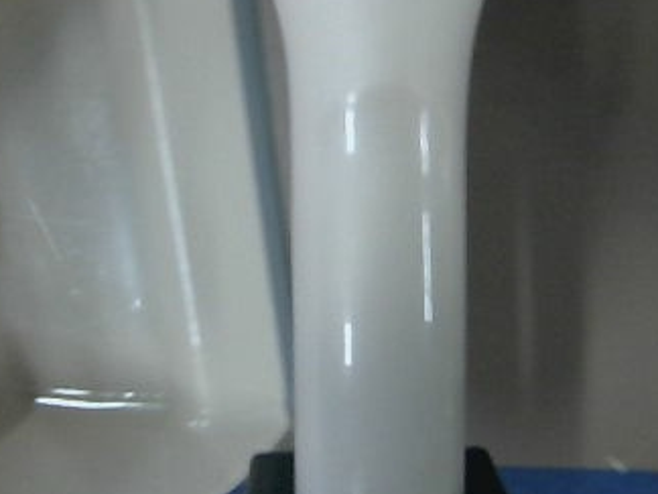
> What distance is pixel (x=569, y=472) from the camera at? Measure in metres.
0.215
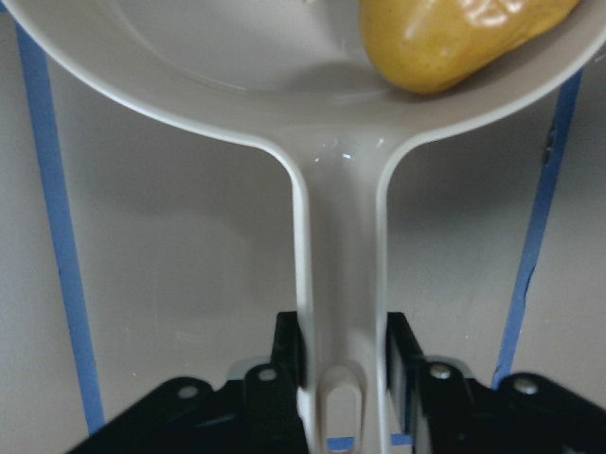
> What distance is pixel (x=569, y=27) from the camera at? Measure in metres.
0.150
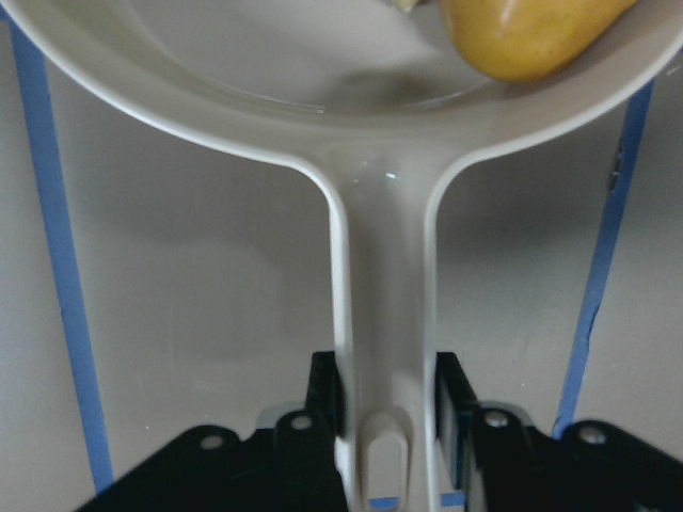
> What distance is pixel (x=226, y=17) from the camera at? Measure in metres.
0.174
